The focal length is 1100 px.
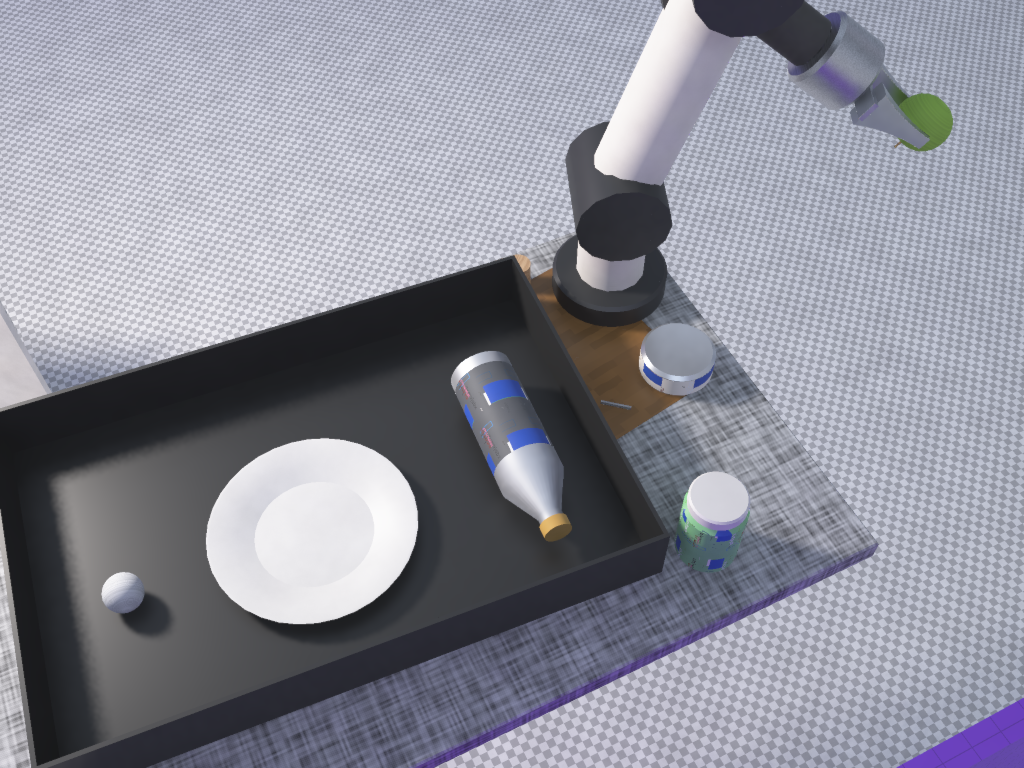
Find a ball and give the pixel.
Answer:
(123, 592)

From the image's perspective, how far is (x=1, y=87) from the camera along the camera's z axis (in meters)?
2.96

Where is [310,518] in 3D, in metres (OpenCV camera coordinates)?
(-0.211, 0.141, 1.145)

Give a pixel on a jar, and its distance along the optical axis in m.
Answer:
(712, 522), 1.036 m

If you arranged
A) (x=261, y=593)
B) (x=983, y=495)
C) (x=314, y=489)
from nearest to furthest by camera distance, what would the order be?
(x=261, y=593), (x=314, y=489), (x=983, y=495)

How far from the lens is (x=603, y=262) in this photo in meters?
1.26

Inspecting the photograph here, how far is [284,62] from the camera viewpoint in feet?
9.91

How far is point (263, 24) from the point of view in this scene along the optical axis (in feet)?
10.25

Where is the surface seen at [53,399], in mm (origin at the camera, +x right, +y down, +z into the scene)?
(-486, 16, 1162)

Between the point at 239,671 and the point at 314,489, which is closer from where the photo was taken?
the point at 239,671

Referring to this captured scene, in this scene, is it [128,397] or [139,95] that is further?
[139,95]

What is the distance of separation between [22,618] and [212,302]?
60.65 inches

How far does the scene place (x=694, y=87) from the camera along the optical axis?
1.06 metres

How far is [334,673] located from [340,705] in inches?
2.01

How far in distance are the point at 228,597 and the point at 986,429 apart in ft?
5.71

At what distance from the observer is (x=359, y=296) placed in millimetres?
2506

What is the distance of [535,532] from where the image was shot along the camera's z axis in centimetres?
113.9

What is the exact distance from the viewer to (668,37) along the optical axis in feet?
3.41

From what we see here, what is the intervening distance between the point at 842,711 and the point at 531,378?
1.04 metres
